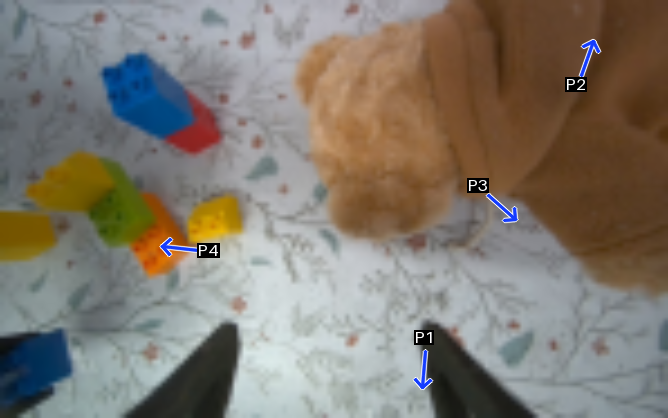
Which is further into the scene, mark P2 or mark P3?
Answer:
mark P3
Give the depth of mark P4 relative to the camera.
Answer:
19.4 cm
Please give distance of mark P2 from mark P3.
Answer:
13.2 cm
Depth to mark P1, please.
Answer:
18.6 cm
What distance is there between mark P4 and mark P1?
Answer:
23.7 cm
